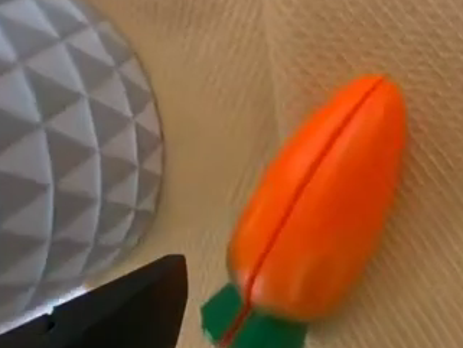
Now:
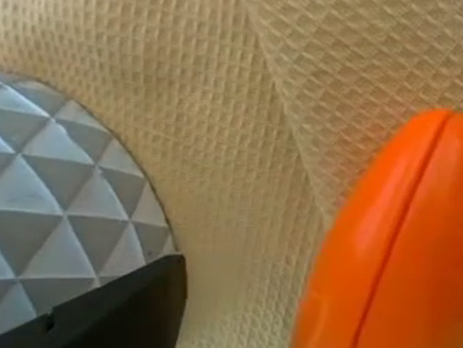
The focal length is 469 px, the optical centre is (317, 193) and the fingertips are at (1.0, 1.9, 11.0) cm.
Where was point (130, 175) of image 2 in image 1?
[139, 87]
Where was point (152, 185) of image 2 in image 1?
[155, 101]
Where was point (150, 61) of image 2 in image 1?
[178, 0]
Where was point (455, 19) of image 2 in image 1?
[405, 17]
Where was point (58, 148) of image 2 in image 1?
[93, 50]
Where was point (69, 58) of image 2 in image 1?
out of view
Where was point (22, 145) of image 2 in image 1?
[67, 34]
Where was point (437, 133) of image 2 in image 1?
[367, 93]
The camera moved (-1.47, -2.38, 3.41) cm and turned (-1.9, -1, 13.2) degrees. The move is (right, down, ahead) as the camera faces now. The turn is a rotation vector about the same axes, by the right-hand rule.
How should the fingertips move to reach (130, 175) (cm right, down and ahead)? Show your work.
Same point in image 1: (139, 87)
Lens distortion: small
Corrected for the turn = (139, 87) rotated by (1.9, 1, -13.2) degrees = (126, 114)
Disparity in y = 114 - 175 = -61 px
Pixels from centre = 114 - 193 = -79 px
Depth = (focal length × move down - pixels from centre × move ahead) / disparity = (469 × (-2.38) - (-79) × 3.41) / (-61) = (-1116.22 - (-269.39)) / (-61) = -846.83 / (-61) = 13.9 cm
Right of the camera = (x - centre x) × depth / focal length = (130 - 317) × 13.9 / 469 = -5.5 cm
Down from the camera = (y - centre y) × depth / focal length = (175 - 193) × 13.9 / 469 = -0.5 cm
From the fingertips = (right, down, depth) - fingertips = (-5.5, -0.5, 13.9) - (1.0, 1.9, 11.0) = (-6.5, -2.4, 2.9) cm
Between the fingers? no
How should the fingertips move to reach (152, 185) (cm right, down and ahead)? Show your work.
Same point in image 1: (155, 101)
Lens distortion: small
Corrected for the turn = (155, 101) rotated by (1.9, 1, -13.2) degrees = (145, 124)
Disparity in y = 124 - 185 = -61 px
Pixels from centre = 124 - 193 = -69 px
Depth = (focal length × move down - pixels from centre × move ahead) / disparity = (469 × (-2.38) - (-69) × 3.41) / (-61) = (-1116.22 - (-235.29)) / (-61) = -880.93 / (-61) = 14.4 cm
Right of the camera = (x - centre x) × depth / focal length = (152 - 317) × 14.4 / 469 = -5.1 cm
Down from the camera = (y - centre y) × depth / focal length = (185 - 193) × 14.4 / 469 = -0.2 cm
From the fingertips = (right, down, depth) - fingertips = (-5.1, -0.2, 14.4) - (1.0, 1.9, 11.0) = (-6.1, -2.1, 3.4) cm
Between the fingers? no
